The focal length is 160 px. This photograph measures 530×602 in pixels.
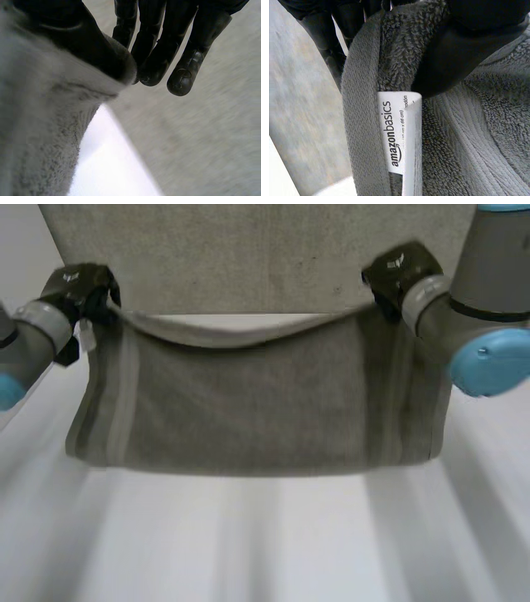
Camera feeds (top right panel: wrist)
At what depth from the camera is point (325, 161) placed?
1.620 ft

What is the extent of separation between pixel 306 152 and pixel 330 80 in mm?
228

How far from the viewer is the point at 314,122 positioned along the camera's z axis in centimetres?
47.9

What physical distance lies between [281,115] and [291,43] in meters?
0.210

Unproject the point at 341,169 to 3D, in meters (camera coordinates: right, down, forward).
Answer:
(-0.185, 0.225, 0.507)

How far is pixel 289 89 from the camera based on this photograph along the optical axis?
45.7 centimetres

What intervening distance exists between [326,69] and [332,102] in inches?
3.98

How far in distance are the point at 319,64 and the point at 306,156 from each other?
27.8 cm

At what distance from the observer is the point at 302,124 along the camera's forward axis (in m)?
0.471

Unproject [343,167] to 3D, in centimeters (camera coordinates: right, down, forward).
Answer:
(-18.0, 21.8, 50.8)

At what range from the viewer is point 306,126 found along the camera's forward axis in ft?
1.555

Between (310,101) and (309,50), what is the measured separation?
0.150 meters

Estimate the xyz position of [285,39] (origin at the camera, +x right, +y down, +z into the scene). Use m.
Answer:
(-0.322, -0.168, 0.447)

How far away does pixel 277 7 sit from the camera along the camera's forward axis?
438 mm

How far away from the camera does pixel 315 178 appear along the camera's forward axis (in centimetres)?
48.9

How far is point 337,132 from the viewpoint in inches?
19.57

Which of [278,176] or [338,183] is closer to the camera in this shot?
[278,176]

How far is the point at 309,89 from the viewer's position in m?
0.471

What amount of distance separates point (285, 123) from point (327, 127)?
0.114 meters

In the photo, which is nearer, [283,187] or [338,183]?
[283,187]
